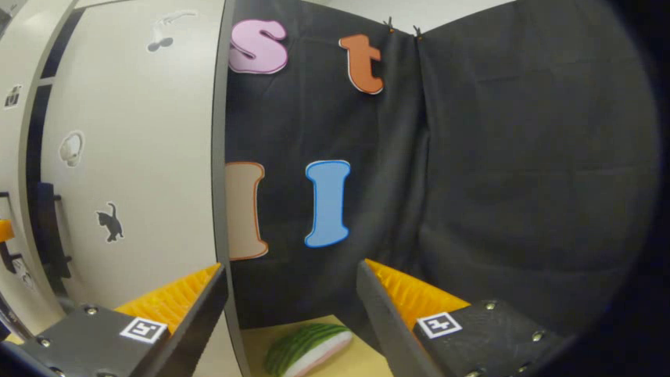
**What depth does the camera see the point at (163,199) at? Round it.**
25 cm

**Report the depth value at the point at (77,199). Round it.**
19 cm

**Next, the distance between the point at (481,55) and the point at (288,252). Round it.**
107 cm

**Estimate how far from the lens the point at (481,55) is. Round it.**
72 cm

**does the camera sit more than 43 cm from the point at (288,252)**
yes

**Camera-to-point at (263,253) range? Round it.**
74 cm

